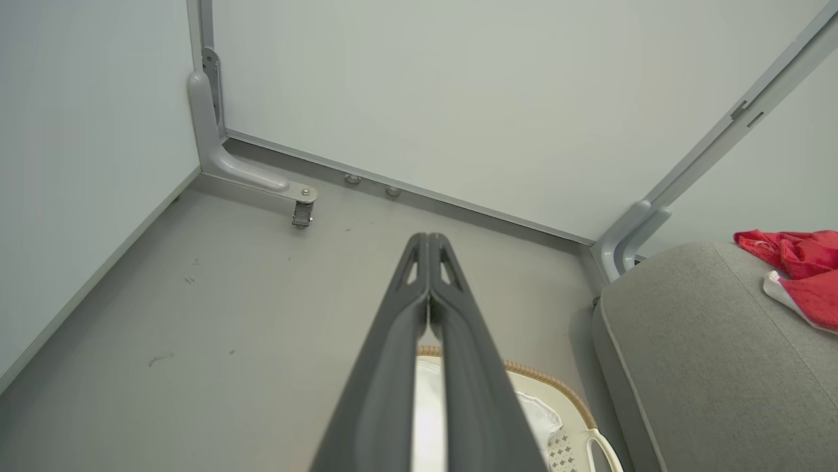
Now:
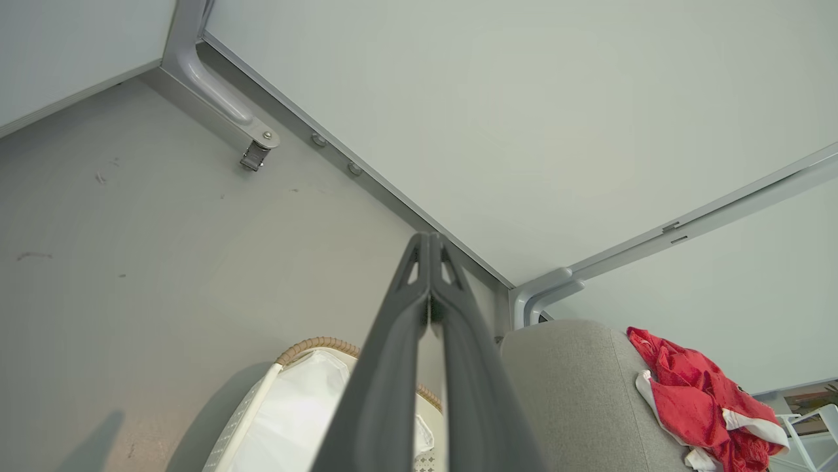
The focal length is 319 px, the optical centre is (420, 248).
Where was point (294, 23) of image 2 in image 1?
[290, 88]
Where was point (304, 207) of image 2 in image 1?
[358, 241]
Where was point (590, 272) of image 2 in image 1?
[671, 195]
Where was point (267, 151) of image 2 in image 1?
[310, 205]
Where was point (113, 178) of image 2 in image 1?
[200, 275]
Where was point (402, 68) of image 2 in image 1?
[394, 81]
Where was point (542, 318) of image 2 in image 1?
[636, 262]
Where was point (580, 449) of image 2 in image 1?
[726, 382]
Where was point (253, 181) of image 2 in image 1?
[309, 236]
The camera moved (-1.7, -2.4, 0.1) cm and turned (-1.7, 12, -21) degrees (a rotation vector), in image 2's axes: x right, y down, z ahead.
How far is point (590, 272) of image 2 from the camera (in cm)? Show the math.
Same point in image 1: (671, 195)
Lens distortion: small
With the camera's turn undone = (671, 195) rotated by (1.7, -12, 21) degrees = (582, 264)
Parallax in x = 582 − 590 = -8 px, too small to triangulate
Depth ≈ 86.7 cm
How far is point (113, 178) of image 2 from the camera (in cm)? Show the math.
Same point in image 1: (200, 275)
Lens distortion: too large to triangulate
Depth ≈ 45.4 cm
